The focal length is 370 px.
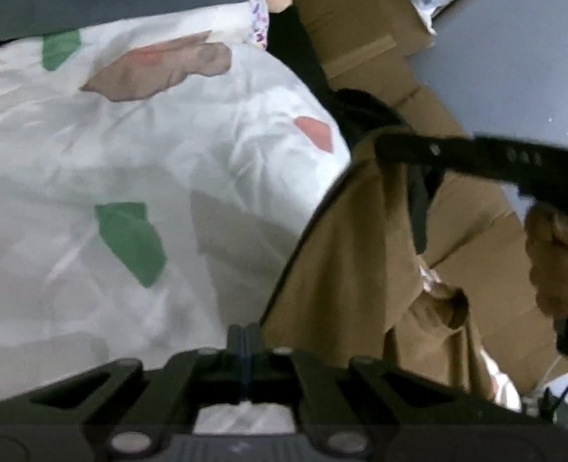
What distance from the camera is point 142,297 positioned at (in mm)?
209

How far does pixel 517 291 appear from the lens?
666 millimetres

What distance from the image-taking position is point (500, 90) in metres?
0.597

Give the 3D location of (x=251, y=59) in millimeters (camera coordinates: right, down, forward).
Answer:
(-34, -204, 406)

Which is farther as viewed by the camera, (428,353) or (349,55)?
(349,55)

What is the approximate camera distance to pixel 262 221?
337 millimetres

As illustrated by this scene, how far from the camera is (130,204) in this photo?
9.81 inches

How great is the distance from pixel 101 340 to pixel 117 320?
0.016 m

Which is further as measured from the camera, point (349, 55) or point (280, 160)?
point (349, 55)

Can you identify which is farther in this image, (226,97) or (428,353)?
(428,353)

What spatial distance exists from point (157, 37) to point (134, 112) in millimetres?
87

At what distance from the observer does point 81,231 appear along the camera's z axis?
0.668 ft

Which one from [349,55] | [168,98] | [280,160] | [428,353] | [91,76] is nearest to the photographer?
[91,76]

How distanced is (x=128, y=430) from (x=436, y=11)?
78.1cm

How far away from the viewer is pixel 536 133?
0.597m

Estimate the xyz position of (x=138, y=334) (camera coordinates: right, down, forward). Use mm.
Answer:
(-83, 59, 193)

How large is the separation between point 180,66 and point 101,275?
230mm

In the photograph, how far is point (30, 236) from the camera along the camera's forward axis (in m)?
0.177

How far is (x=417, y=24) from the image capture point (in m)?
0.562

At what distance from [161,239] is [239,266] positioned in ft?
0.217

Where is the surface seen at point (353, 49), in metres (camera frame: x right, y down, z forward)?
(0.136, -0.335, 0.619)

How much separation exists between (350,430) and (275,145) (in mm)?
343

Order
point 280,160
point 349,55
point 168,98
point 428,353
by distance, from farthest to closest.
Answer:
point 349,55
point 428,353
point 280,160
point 168,98
